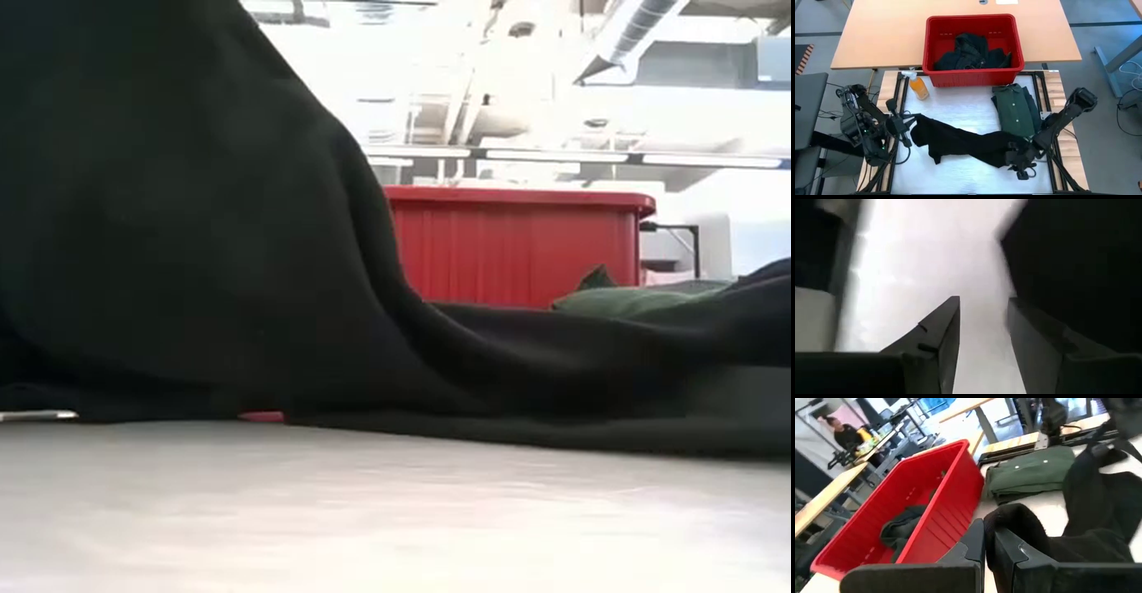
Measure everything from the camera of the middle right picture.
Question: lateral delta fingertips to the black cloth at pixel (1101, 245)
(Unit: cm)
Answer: 8.5 cm right.

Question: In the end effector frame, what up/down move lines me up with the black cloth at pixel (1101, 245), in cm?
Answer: 1.6 cm up.

